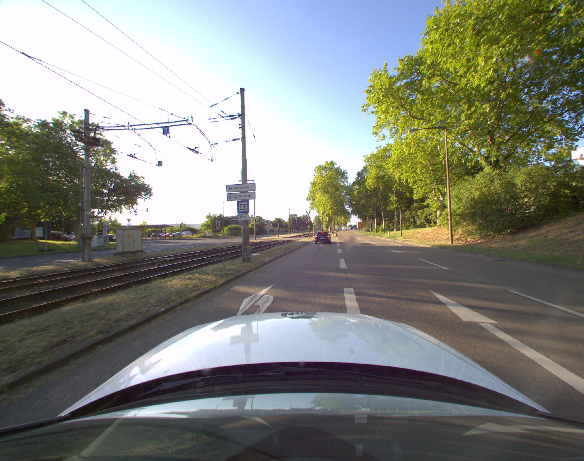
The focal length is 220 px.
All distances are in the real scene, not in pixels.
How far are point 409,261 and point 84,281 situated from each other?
1299cm

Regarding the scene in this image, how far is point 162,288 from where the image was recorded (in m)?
5.27

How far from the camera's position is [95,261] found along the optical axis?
11637 millimetres

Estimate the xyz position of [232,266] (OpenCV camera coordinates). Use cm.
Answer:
(-255, 146, 874)

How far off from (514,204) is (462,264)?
1064 centimetres

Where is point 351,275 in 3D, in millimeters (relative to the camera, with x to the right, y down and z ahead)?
(1892, 1545, 7429)

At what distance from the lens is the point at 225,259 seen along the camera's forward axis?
1228 cm

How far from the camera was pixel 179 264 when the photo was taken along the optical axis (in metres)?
10.7

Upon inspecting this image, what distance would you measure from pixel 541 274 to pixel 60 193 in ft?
157

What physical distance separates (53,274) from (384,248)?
61.8 ft

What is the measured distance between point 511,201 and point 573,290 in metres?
13.2

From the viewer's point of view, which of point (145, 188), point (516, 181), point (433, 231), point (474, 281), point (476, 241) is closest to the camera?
point (474, 281)

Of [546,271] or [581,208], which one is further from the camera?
[581,208]

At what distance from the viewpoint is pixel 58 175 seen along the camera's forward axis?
3197 cm

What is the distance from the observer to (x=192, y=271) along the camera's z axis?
330 inches

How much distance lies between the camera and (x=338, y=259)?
1136 cm

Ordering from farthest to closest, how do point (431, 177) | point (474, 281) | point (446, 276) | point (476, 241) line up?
point (431, 177)
point (476, 241)
point (446, 276)
point (474, 281)

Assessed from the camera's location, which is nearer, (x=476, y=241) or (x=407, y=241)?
(x=476, y=241)

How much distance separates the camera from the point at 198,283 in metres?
5.79

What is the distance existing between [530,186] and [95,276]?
980 inches

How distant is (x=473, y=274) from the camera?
282 inches

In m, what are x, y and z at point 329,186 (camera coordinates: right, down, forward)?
(8.42, -10.74, 55.69)
